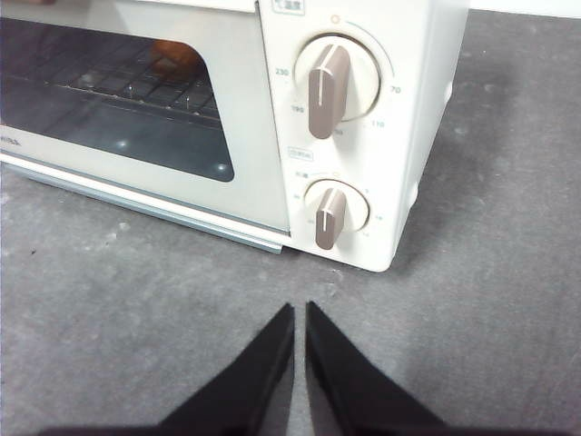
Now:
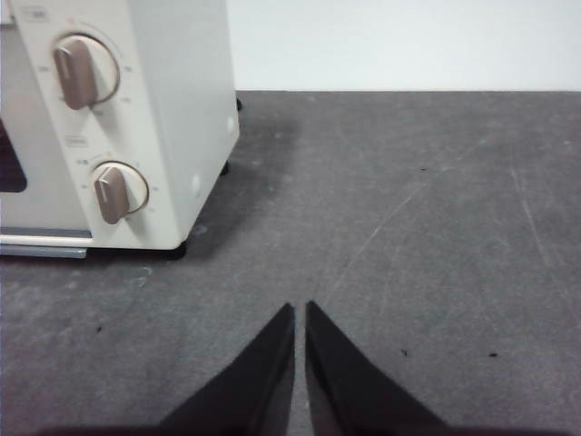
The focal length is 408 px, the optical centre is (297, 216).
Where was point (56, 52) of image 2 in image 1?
[315, 71]
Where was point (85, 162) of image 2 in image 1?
[305, 175]
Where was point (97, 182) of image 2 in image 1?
[321, 211]
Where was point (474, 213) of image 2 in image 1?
out of view
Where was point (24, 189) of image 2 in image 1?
[230, 180]
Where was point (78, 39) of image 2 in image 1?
[339, 44]
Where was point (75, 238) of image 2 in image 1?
[273, 233]
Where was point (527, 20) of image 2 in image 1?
out of view
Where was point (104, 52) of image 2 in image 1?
[369, 62]
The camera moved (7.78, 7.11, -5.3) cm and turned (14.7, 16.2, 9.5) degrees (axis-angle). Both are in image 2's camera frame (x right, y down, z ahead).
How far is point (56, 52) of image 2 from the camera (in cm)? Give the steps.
Match in image 1: (315, 71)
Lens distortion: small
With the camera's turn undone = (315, 71) rotated by (-14.7, -16.2, -9.5) degrees = (184, 187)
Parallax in y = 187 - 52 = 135 px
Pixels from centre = 187 - 216 = -29 px
Depth = (focal length * move down - pixels from centre * move ahead) / parallax = (408 * 7.11 - (-29) * (-5.3)) / 135 = (2900.88 - 153.7) / 135 = 2747.18 / 135 = 20.3 cm
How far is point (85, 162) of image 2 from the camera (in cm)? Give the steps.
Match in image 1: (305, 175)
Lens distortion: small
With the camera's turn undone = (305, 175) rotated by (-14.7, -16.2, -9.5) degrees = (188, 290)
Parallax in y = 290 - 162 = 128 px
Pixels from centre = 290 - 216 = 74 px
Depth = (focal length * move down - pixels from centre * move ahead) / parallax = (408 * 7.11 - 74 * (-5.3)) / 128 = (2900.88 - (-392.2)) / 128 = 3293.08 / 128 = 25.7 cm
